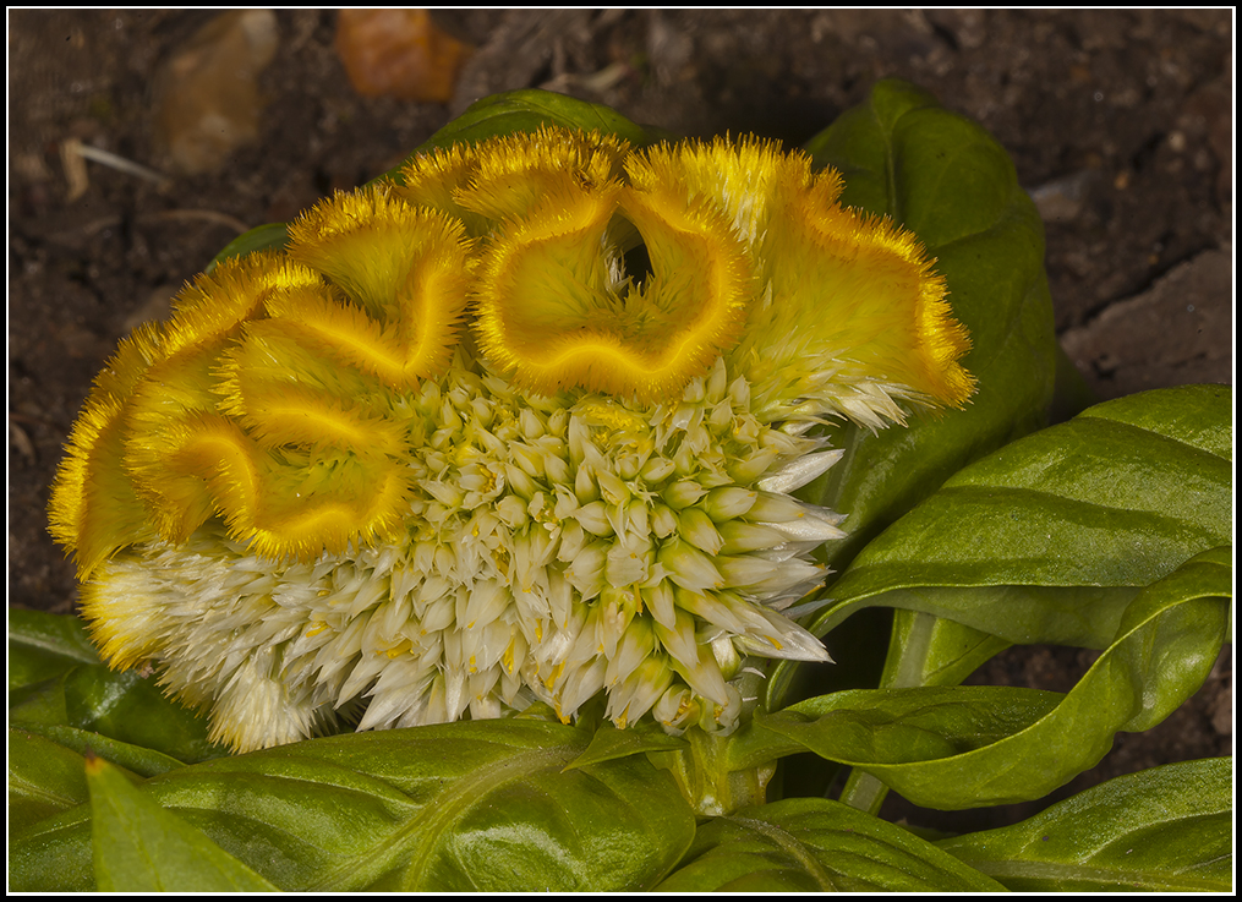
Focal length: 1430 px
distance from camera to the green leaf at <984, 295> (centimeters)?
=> 13.8
